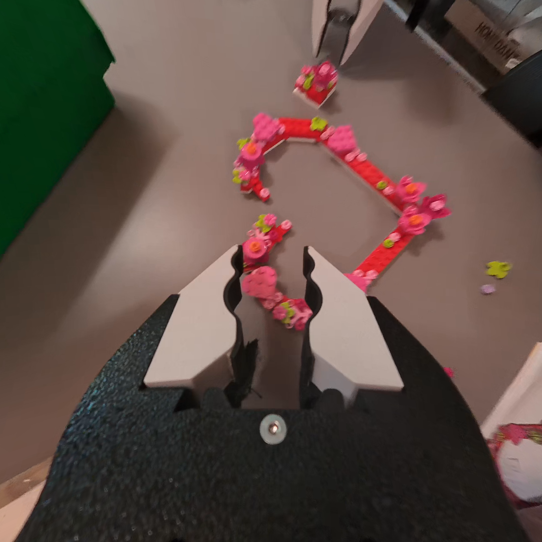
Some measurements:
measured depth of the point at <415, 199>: 18.9 cm.
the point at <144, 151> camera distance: 21.3 cm.
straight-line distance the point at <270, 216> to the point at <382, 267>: 10.4 cm.
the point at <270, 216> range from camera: 18.3 cm.
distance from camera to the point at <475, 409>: 17.4 cm.
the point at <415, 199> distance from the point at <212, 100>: 21.9 cm.
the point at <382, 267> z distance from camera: 19.3 cm.
